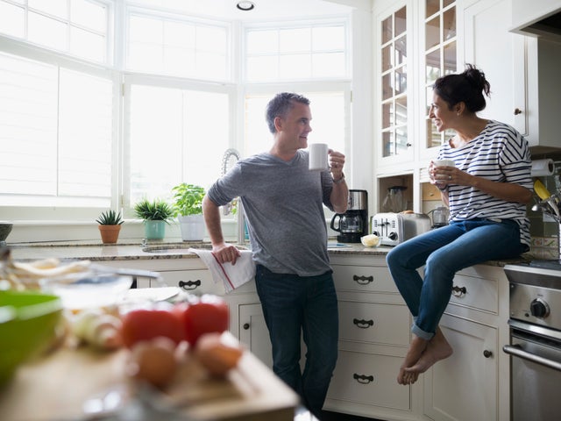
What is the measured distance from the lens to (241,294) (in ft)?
7.06

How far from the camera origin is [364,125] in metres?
2.98

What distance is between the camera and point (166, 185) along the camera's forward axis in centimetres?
291

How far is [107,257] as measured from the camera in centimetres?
190

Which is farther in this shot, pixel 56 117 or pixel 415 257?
pixel 56 117

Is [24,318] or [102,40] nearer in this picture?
[24,318]

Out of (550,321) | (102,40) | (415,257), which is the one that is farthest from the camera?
(102,40)

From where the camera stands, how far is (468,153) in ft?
6.12

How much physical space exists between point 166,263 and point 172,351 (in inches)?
65.0

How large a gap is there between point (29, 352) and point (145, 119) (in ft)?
8.55

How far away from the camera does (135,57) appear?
2.92 m

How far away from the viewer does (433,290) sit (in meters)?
1.68

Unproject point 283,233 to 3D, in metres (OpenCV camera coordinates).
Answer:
(0.01, 0.10, 1.95)

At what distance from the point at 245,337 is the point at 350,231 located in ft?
3.08

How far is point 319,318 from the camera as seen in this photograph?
6.49 feet

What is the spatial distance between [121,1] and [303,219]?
1992 millimetres

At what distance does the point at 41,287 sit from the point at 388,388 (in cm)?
191

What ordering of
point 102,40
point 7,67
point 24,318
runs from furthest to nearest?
point 102,40
point 7,67
point 24,318

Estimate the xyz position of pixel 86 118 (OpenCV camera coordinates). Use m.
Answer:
(-1.17, -0.55, 2.66)

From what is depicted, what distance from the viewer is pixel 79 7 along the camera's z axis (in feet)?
8.80

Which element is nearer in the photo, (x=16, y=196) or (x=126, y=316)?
(x=126, y=316)

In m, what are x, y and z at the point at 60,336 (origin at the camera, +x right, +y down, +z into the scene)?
(-0.28, 0.16, 0.57)

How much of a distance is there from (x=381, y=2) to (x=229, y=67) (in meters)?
1.12
